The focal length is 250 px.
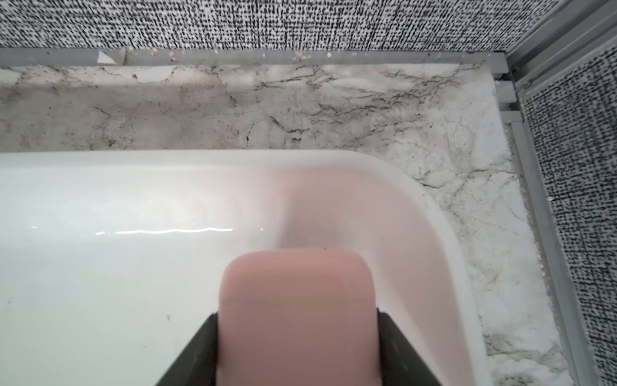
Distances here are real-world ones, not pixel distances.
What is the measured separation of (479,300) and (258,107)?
0.204 meters

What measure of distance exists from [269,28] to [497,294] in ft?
0.841

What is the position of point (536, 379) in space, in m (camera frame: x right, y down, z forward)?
(0.150, 0.115, 0.174)

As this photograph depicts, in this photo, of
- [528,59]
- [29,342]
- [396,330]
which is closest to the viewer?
[396,330]

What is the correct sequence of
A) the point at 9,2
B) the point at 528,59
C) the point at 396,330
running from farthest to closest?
the point at 528,59 > the point at 9,2 > the point at 396,330

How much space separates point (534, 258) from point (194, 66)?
0.948 ft

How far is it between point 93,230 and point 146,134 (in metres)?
0.068

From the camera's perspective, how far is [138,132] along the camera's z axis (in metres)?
0.174

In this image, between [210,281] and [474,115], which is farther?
[474,115]

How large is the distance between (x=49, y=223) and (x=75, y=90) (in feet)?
0.306

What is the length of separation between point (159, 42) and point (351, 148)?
18.2 cm

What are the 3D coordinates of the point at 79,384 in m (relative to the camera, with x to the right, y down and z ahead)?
(-0.134, 0.104, 0.140)

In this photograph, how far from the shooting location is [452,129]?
0.206 meters

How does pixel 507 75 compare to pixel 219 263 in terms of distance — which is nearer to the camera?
pixel 219 263

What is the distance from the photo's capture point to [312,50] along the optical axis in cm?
22.4

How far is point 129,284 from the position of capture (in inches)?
5.96

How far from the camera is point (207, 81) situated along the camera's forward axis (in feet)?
0.617

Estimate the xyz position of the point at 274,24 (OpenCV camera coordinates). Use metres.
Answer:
(-0.029, -0.130, 0.204)

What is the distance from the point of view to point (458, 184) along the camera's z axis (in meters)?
0.196

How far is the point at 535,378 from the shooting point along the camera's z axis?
0.174 m

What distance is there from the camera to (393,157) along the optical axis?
0.194m

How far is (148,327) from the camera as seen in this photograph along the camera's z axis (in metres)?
0.149

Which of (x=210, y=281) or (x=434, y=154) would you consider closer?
(x=210, y=281)
